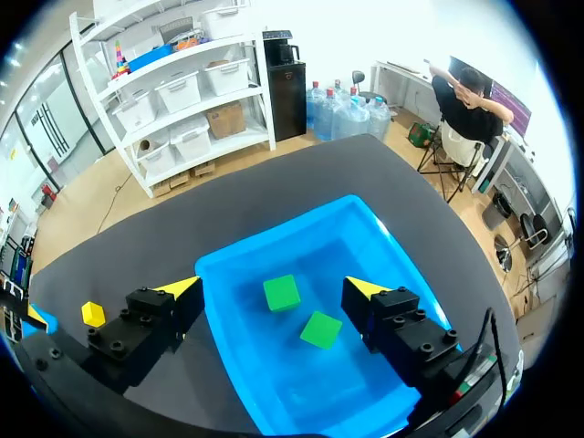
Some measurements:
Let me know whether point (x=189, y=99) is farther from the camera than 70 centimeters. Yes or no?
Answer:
yes
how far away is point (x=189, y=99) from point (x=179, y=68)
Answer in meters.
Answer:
About 0.490 meters, straight-line.
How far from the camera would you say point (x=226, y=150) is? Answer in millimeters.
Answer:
Around 1391 millimeters.
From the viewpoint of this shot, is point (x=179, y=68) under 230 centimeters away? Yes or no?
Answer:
yes
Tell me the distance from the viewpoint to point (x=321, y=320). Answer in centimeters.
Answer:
Close to 14.9 centimeters.
